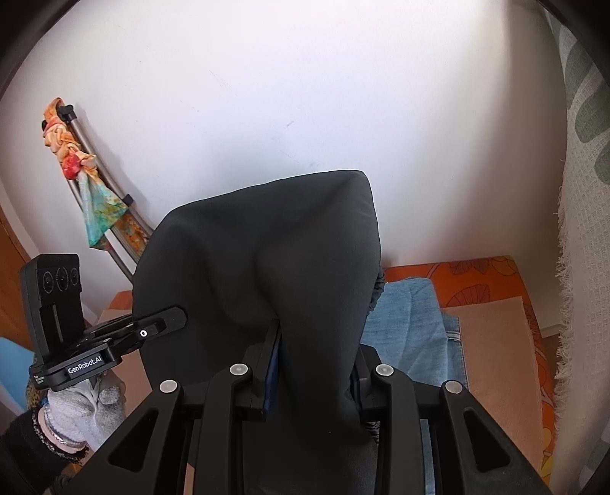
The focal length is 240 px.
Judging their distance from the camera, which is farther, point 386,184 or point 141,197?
point 141,197

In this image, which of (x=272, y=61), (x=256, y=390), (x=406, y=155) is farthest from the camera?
(x=406, y=155)

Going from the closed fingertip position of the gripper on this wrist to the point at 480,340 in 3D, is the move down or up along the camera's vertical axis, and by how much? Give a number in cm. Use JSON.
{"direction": "down", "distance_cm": 5.8}

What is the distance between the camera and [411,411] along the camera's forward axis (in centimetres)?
5.7

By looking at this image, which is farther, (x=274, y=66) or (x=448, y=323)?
(x=448, y=323)

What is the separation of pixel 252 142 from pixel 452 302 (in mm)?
328

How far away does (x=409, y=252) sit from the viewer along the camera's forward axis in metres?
0.324

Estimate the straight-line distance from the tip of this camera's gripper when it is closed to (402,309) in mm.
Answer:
162

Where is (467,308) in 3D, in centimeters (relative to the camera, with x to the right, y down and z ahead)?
(20.9, 6.2, 25.1)

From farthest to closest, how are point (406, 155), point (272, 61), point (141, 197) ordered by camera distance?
1. point (141, 197)
2. point (406, 155)
3. point (272, 61)

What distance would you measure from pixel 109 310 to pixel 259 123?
0.849 meters

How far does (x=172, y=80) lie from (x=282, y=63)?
0.144 m

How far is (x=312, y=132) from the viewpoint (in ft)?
0.754

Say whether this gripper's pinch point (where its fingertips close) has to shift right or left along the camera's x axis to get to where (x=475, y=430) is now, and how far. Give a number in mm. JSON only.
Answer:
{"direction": "right", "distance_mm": 50}

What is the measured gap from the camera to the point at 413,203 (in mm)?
266

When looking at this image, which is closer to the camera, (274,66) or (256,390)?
(256,390)

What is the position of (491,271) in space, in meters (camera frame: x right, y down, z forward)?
(0.277, 0.015, 0.276)

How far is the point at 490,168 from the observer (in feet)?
0.658

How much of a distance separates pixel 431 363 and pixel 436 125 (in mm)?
244

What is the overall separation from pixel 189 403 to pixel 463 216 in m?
0.333

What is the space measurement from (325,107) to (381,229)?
0.174 m

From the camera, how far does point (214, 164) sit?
27.7cm

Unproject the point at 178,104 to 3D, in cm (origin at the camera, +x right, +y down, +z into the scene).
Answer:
(-16.3, -19.8, 21.4)

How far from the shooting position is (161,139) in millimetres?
253

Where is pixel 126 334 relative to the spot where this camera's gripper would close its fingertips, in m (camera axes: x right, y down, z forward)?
(-0.142, 0.020, 0.007)

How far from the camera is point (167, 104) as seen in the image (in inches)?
8.42

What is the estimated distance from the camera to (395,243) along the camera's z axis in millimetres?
318
